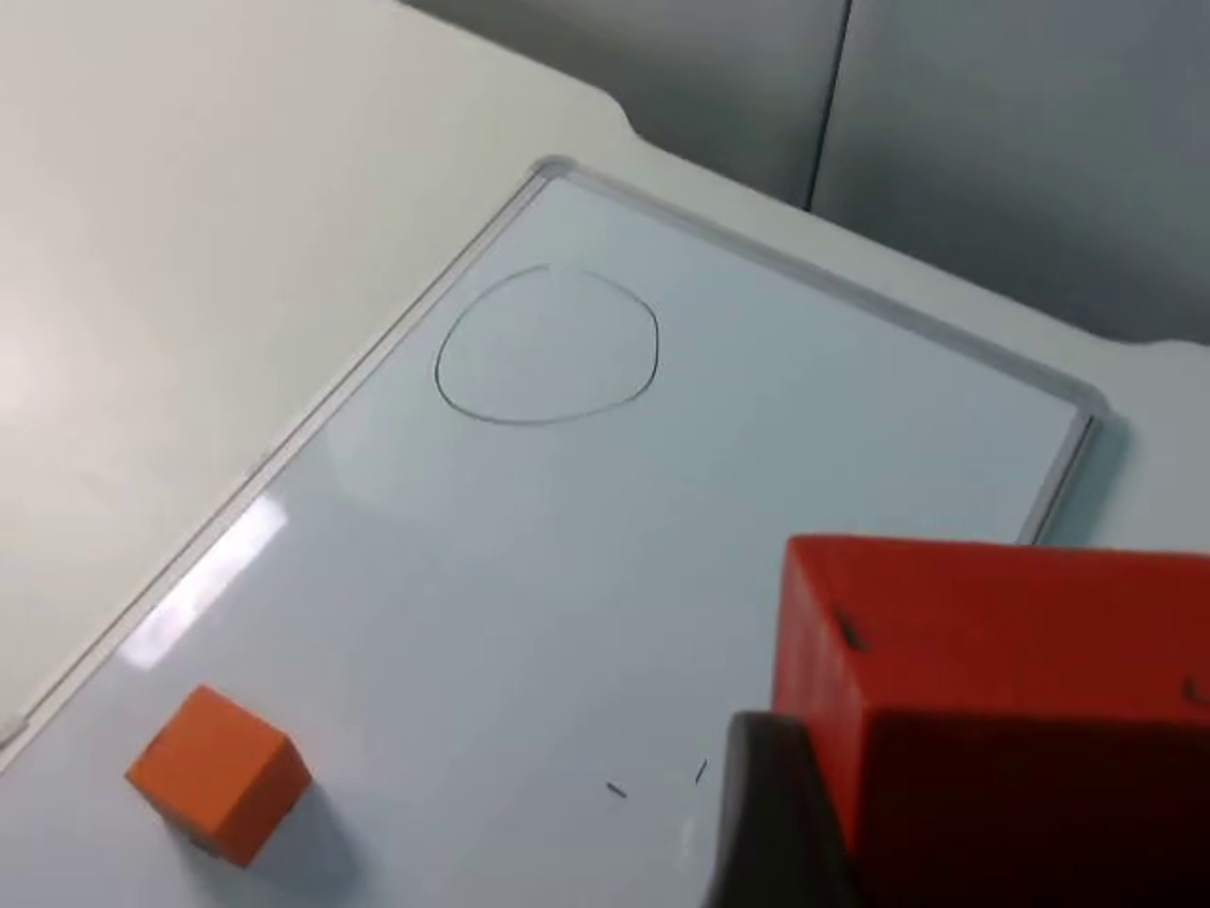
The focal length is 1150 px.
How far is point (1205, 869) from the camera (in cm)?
9.3
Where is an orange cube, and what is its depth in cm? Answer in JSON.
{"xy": [220, 770], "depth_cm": 49.7}
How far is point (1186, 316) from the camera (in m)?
0.743
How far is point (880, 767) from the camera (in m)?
0.090
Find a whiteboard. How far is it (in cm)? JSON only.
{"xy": [494, 587], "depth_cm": 60.0}
